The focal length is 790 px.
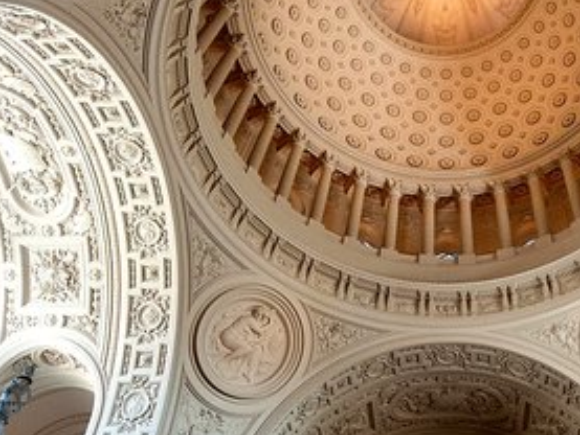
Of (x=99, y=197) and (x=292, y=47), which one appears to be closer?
(x=99, y=197)

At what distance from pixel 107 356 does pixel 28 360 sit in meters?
1.66

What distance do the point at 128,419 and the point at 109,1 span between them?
784 centimetres

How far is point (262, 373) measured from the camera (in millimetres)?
17340

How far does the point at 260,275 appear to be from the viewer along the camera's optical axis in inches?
682

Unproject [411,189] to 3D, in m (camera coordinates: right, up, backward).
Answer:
(3.07, 0.71, -19.74)

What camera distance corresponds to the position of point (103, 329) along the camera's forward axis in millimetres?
16824

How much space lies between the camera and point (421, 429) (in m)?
20.0

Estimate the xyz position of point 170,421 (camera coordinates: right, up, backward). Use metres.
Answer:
(-2.26, -3.99, -16.15)

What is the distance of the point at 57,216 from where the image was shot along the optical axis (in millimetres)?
16682

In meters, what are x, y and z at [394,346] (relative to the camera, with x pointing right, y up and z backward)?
(2.35, -2.87, -17.51)

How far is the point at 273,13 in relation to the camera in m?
18.9

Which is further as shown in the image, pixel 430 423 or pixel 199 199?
pixel 430 423

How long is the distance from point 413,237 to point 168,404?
279 inches

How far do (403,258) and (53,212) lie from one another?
7.56 m

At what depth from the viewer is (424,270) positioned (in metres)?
18.3

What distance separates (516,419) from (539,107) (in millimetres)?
7791

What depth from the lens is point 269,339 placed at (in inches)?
687

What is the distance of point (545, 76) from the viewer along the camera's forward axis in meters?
19.2

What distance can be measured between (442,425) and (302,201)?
22.2ft
